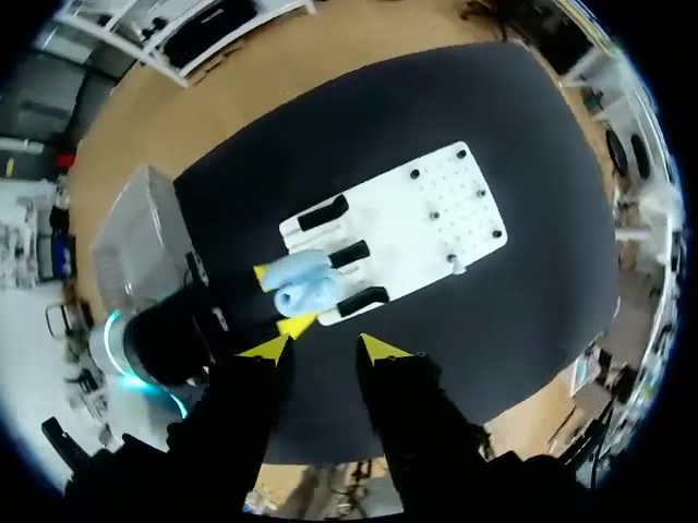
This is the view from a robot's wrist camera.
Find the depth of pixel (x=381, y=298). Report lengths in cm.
26.9
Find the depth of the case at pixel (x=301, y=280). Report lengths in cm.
15.2
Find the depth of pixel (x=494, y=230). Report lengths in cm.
26.8
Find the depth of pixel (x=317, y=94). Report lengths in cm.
30.2
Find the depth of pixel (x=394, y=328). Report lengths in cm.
30.3
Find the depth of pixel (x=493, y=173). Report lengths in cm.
26.6
